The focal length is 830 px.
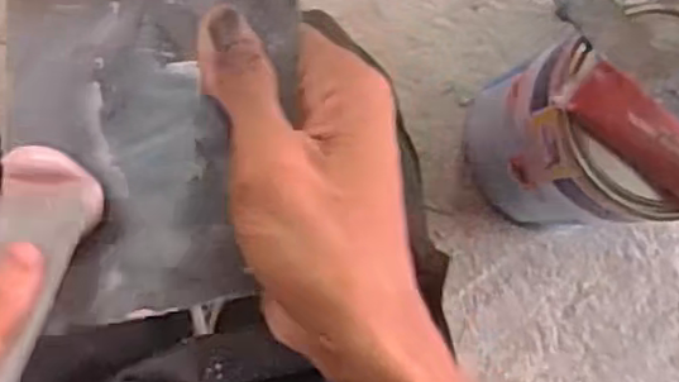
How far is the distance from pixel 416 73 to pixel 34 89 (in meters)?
0.580

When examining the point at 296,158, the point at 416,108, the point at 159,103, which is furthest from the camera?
the point at 416,108

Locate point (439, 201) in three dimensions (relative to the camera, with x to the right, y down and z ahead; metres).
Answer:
(0.098, 0.010, 0.812)

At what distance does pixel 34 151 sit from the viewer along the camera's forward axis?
0.883ft

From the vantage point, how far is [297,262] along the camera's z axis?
25.5 centimetres

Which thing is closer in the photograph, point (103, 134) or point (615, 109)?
point (103, 134)

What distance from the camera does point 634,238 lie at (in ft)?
2.792

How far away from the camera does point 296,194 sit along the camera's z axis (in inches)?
9.93

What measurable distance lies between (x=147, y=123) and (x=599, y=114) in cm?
40.7

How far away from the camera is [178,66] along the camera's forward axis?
28.1cm

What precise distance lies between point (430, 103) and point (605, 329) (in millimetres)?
292

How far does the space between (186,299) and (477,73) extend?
1.964ft

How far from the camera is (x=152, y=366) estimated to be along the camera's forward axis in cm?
47.1

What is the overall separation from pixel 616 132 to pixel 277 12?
378 mm

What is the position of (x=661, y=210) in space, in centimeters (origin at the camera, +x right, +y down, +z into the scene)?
(23.8, 1.4, 61.6)

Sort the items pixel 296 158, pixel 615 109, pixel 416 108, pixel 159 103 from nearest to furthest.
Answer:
pixel 296 158, pixel 159 103, pixel 615 109, pixel 416 108

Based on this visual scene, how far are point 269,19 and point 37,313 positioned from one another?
124mm

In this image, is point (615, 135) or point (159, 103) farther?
point (615, 135)

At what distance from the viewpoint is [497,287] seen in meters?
0.821

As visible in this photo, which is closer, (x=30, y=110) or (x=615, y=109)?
(x=30, y=110)

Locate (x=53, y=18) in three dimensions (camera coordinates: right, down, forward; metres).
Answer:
(-0.096, -0.058, 0.273)

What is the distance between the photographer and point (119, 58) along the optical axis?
0.913ft

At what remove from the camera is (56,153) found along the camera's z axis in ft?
0.890
